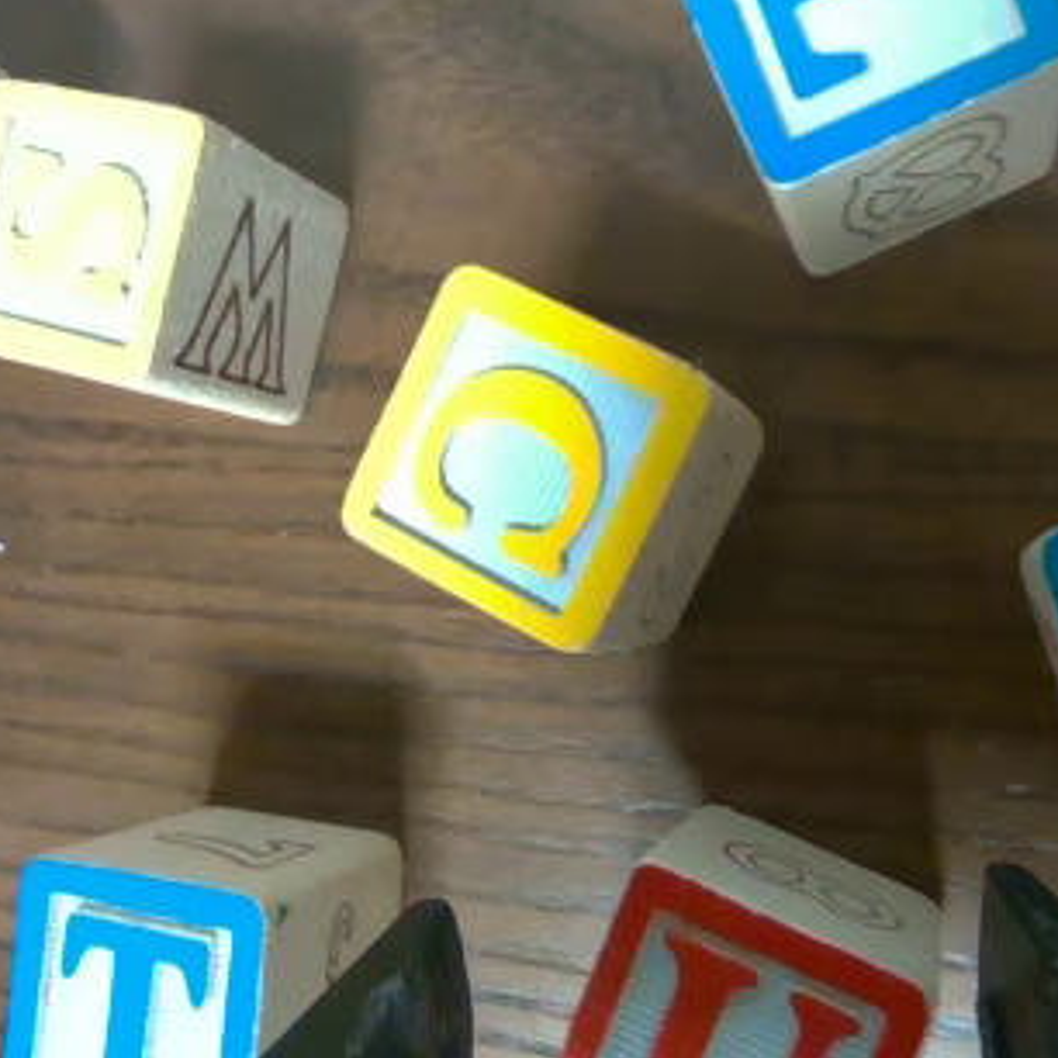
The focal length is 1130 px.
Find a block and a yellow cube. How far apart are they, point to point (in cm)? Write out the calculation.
Block: at (558, 454), depth: about 10.7 cm
Yellow cube: at (136, 243), depth: about 11.8 cm
Offset in the image plane: about 5.2 cm
Depth offset = 11.8 - 10.7 = 1.1 cm
Total distance = sqrt(offset in the image plane^2 + depth offset^2) = sqrt(5.2^2 + 1.1^2) = 5.3 cm
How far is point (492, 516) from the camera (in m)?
0.108
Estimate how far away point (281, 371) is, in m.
0.140
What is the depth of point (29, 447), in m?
0.157
